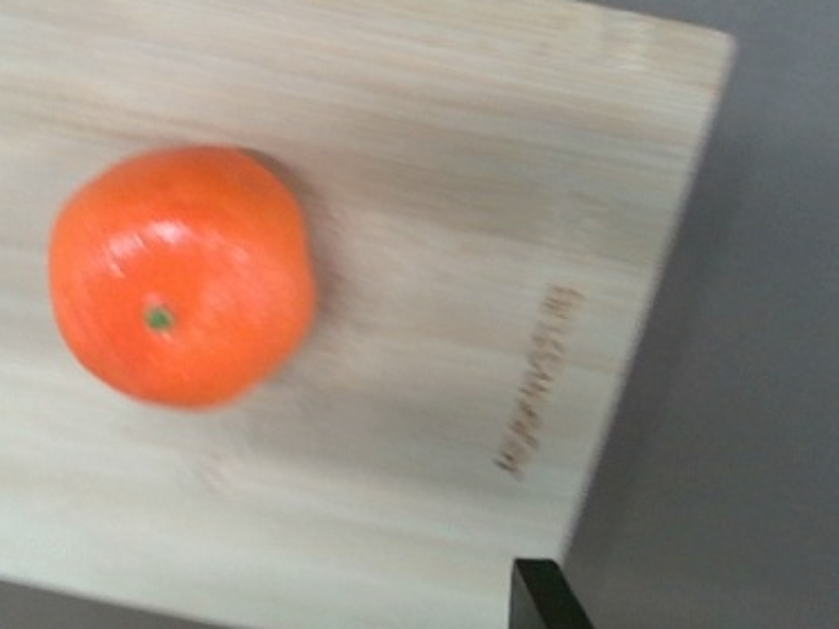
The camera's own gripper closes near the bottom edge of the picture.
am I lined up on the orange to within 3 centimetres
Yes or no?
No.
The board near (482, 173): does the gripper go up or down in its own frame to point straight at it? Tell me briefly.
You'd move up.
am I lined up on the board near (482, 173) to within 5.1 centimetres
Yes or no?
No.
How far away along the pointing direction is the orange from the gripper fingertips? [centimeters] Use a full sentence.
The axial distance from the jaws to the orange is 6.8 centimetres.
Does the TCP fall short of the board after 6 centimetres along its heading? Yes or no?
Yes.
